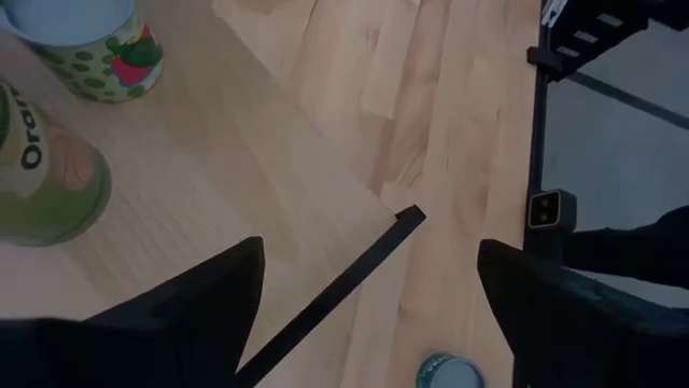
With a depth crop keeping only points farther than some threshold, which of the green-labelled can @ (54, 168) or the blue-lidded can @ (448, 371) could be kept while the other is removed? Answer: the blue-lidded can
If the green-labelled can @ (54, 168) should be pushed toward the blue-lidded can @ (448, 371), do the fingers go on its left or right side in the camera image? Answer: left
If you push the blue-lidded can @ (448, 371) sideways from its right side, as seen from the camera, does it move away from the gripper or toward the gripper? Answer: toward the gripper
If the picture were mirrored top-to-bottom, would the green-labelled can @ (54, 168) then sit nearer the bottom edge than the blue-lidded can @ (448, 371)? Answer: yes
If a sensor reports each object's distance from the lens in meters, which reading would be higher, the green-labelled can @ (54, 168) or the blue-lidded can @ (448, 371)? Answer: the blue-lidded can
